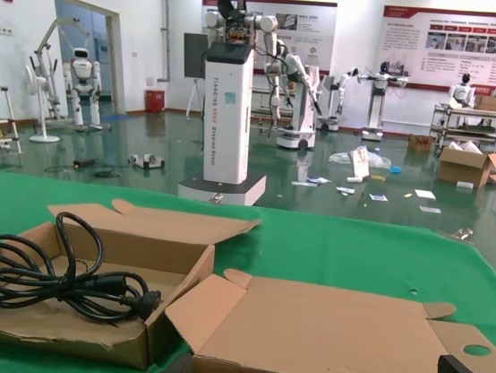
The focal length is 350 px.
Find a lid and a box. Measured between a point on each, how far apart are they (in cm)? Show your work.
Lid: pixel (209, 229), depth ≈ 60.4 cm
Box: pixel (354, 353), depth ≈ 33.2 cm
Difference across the image ≈ 22.6 cm
Depth difference = 60.4 − 33.2 = 27.2 cm
Total distance = √(difference across the image² + depth difference²) = √(22.6² + 27.2²) = 35.4 cm
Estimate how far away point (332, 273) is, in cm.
54.7
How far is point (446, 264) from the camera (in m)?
0.62
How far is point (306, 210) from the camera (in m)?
3.08
